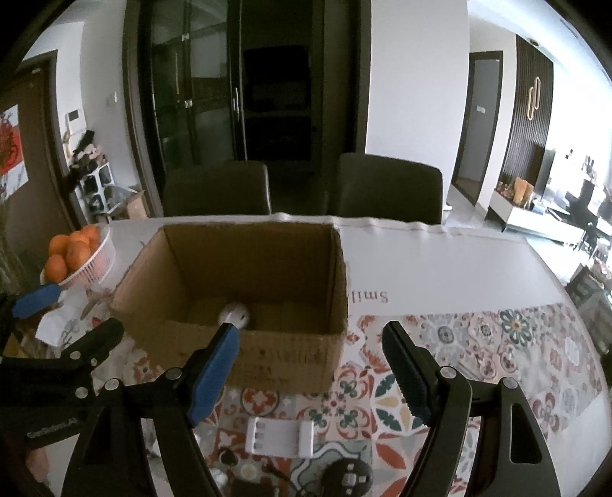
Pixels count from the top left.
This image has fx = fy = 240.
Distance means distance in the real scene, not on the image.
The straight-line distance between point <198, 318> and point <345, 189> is 569 mm.
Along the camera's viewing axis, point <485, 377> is 249 mm out.
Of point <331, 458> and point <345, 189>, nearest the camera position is point <331, 458>.
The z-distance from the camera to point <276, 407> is 244 mm.
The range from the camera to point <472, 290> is 383 mm.
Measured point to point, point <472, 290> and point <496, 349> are 136 mm apart.
